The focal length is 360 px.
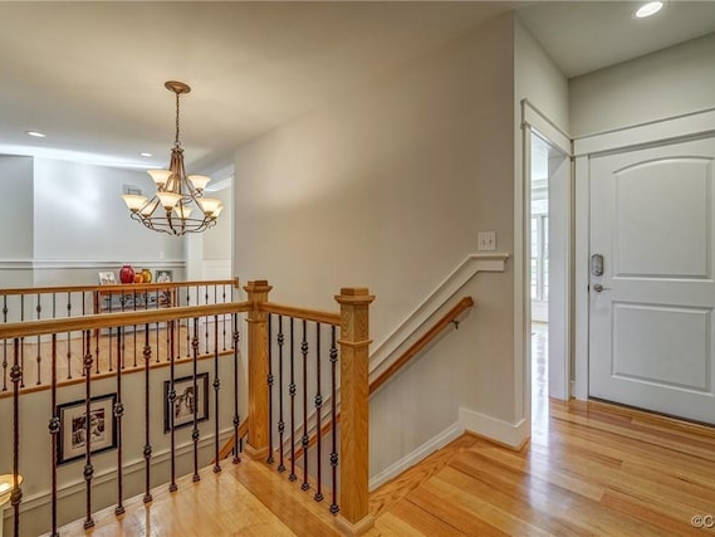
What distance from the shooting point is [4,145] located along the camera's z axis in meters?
4.69

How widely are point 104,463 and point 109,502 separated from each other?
483mm

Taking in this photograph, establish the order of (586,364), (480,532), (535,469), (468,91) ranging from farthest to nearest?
(586,364) > (468,91) > (535,469) > (480,532)

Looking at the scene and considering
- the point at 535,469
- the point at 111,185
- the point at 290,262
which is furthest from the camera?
the point at 111,185

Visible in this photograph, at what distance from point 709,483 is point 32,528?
5093mm

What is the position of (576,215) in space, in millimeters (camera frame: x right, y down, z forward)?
(1764, -425, 2872)

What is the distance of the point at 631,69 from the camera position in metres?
2.58

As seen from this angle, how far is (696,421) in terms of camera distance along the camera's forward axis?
237cm

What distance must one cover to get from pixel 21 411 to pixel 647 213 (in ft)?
17.6

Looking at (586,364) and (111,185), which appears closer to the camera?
(586,364)

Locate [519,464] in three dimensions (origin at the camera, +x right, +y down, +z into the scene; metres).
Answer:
(0.89, 1.07, 1.96)

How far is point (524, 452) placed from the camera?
2.09 m

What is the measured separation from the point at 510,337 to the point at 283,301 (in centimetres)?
259

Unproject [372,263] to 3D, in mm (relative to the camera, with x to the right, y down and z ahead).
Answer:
(130, -41, 3001)

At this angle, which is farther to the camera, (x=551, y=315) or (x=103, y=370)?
(x=103, y=370)

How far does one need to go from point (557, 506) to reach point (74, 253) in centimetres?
664

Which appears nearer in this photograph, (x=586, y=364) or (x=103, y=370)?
(x=586, y=364)

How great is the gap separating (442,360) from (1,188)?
6243 millimetres

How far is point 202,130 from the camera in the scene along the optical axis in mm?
4158

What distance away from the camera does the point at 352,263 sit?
3188 millimetres

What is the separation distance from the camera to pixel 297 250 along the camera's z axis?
151 inches

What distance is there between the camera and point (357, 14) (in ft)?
7.12

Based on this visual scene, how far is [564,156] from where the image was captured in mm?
2827
